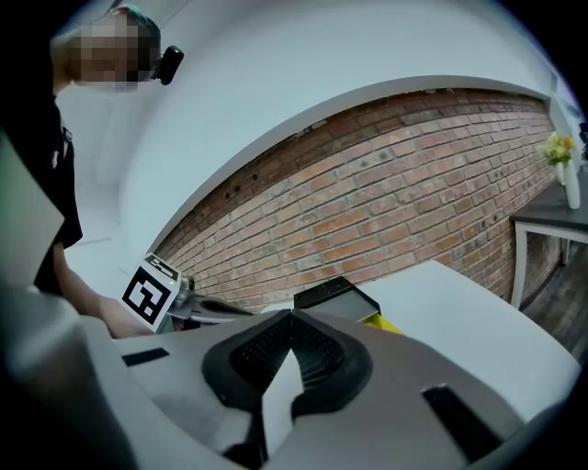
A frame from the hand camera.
Operator: does point (225,199) exceed 12 inches in distance from the camera
(yes/no)
Robot: Yes.
Operator: How far does the camera sit from point (202,135)? Answer in a sentence.
Robot: It's roughly 20.7 inches from the lens.
Operator: How far off is point (274,200) from whoever took this picture? Answer in a sentence.
Robot: Point (274,200) sits about 23.6 inches away.
